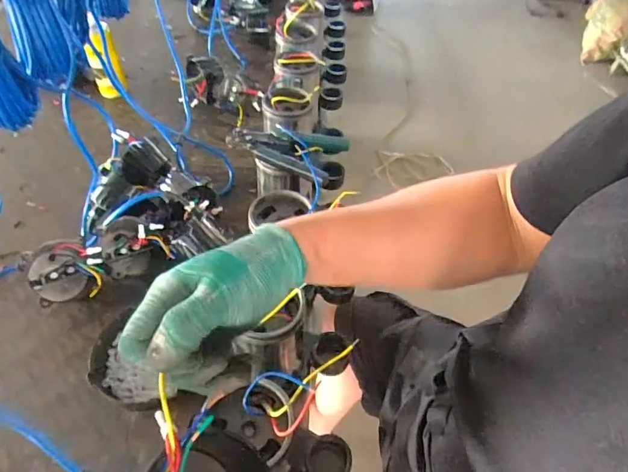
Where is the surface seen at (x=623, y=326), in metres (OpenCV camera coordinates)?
(0.153, 0.045, 0.214)

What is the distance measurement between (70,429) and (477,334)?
51.9cm

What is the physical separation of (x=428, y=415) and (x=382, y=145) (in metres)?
2.153

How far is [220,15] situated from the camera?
1277mm

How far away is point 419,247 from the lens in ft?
1.227

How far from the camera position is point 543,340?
276mm

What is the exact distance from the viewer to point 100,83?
103.5cm

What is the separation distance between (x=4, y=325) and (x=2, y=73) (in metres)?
0.402

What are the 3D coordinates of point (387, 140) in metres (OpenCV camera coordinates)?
(0.407, -0.531, 2.413)

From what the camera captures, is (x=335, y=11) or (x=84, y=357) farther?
(x=335, y=11)

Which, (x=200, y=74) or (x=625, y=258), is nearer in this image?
(x=625, y=258)

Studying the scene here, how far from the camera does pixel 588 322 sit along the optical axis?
0.236 metres

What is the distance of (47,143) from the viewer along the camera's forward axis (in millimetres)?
938

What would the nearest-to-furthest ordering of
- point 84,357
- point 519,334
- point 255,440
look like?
point 519,334, point 255,440, point 84,357

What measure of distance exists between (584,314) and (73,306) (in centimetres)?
66.6

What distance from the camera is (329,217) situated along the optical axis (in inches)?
14.24

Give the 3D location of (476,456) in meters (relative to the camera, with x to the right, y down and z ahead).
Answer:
(0.120, 0.162, 0.320)

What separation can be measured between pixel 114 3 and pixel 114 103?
1.348 ft

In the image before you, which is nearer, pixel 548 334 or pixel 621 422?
pixel 621 422

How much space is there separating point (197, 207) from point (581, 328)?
59.7 centimetres

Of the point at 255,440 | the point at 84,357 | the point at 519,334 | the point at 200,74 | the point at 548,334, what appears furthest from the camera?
the point at 200,74

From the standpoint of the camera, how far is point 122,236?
71.4cm

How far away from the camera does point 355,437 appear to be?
122.4 cm
